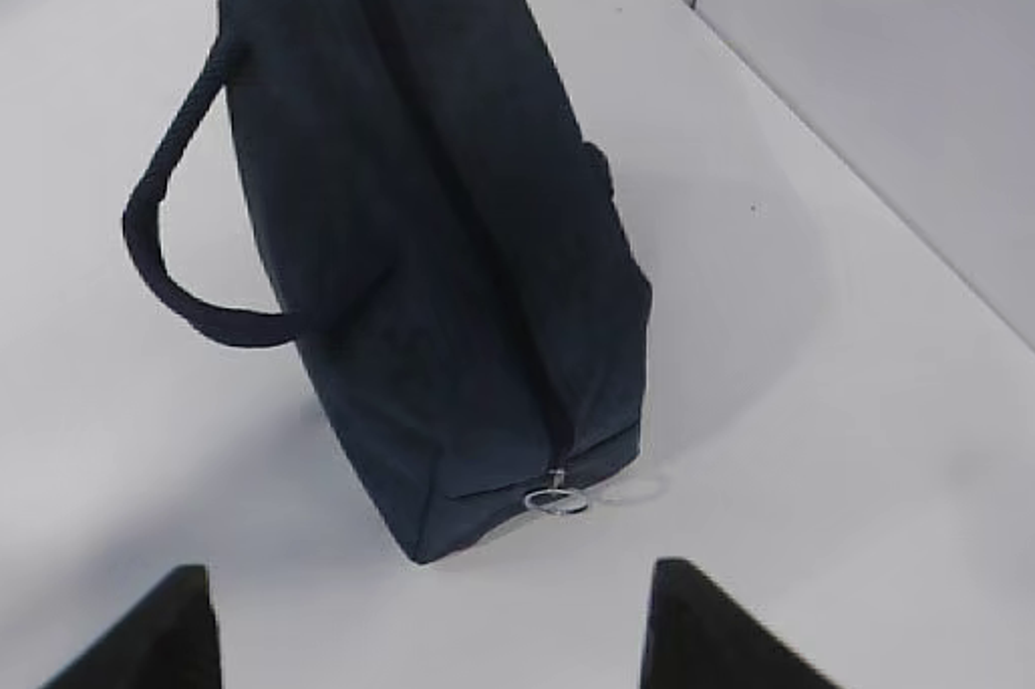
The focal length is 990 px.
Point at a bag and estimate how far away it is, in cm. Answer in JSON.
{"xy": [462, 289], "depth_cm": 35.3}
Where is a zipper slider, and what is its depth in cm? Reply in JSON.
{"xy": [542, 500], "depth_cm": 46.3}
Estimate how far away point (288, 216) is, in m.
0.383
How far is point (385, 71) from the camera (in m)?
0.371
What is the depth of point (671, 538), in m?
0.495
